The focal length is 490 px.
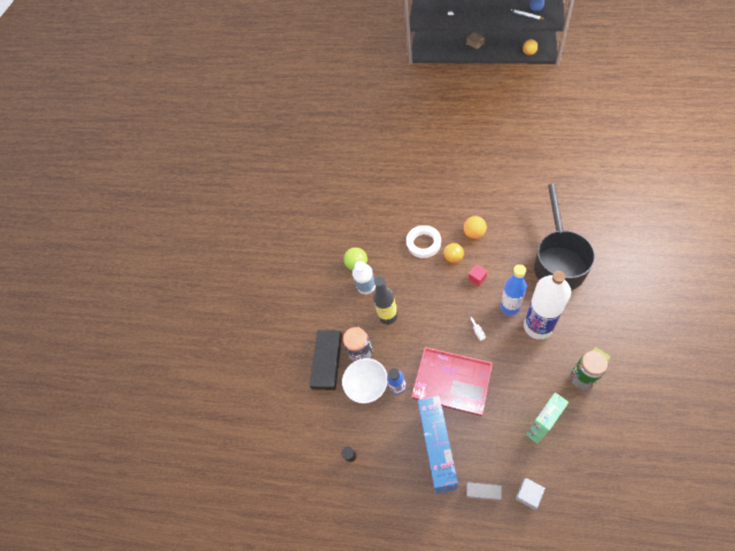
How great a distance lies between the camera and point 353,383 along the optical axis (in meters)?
1.436

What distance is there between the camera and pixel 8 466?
58.23 inches

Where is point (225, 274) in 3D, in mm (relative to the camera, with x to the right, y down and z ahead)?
(-480, -2, 1701)

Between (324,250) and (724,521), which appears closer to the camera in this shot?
(724,521)

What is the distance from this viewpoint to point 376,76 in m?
2.097

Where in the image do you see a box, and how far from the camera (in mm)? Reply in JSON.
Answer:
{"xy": [547, 418], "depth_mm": 1150}

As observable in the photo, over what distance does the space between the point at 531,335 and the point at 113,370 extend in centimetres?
129.2

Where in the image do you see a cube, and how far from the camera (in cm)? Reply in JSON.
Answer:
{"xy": [530, 494], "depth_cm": 118.8}

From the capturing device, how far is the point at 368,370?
1.450m

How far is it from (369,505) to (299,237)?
2.952 feet

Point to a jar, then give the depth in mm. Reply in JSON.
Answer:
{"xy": [357, 344], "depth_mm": 1380}

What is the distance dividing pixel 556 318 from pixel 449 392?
0.365 metres

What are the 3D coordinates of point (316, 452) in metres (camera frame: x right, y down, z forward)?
(-0.140, 0.491, 1.366)

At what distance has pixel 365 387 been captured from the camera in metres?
1.432

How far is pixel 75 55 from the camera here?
2442mm

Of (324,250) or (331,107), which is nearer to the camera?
(324,250)

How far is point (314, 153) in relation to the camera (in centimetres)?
192.4

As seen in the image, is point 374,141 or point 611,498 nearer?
point 611,498

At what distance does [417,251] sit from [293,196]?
53.4 cm

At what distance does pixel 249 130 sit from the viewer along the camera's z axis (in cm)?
203.4

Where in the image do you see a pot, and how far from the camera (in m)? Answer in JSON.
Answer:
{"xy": [564, 250], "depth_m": 1.556}
